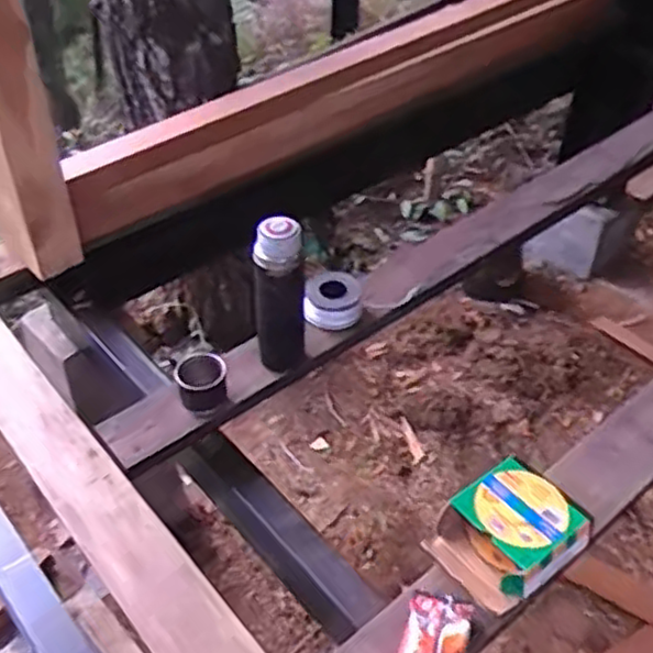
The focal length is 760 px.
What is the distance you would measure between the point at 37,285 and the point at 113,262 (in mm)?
152

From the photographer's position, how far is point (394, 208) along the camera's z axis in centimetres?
280.6

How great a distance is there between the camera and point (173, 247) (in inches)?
55.70

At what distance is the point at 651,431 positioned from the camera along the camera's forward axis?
1.019 m

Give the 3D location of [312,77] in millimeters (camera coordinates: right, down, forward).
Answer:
(-27, -474, 1436)

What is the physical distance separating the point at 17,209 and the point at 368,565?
1068mm

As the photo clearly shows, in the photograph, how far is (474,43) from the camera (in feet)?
5.662

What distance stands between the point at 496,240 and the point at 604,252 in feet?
3.911

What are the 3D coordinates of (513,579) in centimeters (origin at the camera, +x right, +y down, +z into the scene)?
(19.6, 26.6, 83.3)

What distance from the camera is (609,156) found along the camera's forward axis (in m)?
1.510

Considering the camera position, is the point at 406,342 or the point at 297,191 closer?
the point at 297,191

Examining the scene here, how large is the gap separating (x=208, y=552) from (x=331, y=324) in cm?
85.1

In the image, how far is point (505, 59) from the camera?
78.26 inches

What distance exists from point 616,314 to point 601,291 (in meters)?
0.089

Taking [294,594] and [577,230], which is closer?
[294,594]

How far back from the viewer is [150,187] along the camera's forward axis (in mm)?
1319

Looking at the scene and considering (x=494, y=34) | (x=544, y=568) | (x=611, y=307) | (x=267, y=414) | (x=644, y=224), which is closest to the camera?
(x=544, y=568)

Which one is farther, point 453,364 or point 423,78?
point 453,364

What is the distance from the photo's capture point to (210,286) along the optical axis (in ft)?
7.110

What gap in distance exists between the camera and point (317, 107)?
1.428 meters

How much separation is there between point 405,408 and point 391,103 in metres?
0.818

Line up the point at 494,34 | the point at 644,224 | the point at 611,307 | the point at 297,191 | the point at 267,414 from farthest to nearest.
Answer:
the point at 644,224
the point at 611,307
the point at 267,414
the point at 494,34
the point at 297,191

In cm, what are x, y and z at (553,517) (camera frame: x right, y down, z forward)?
(24.5, 20.6, 85.8)
